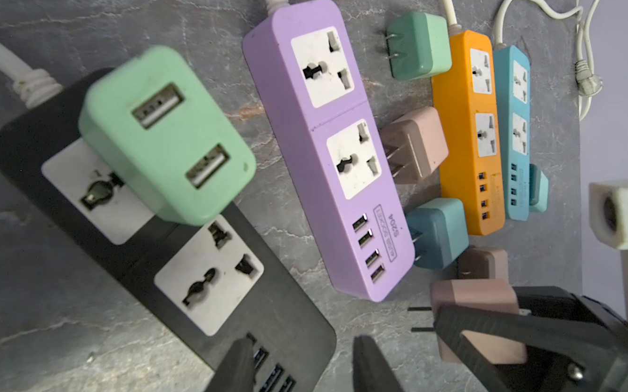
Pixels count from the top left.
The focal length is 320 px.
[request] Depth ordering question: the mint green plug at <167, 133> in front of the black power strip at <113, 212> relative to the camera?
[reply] Yes
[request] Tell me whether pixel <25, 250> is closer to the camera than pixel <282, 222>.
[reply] Yes
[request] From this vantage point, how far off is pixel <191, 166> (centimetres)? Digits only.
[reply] 8
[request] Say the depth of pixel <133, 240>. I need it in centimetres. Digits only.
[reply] 11
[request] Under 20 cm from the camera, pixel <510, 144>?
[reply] No
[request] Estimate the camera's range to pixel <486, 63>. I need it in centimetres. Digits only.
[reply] 28
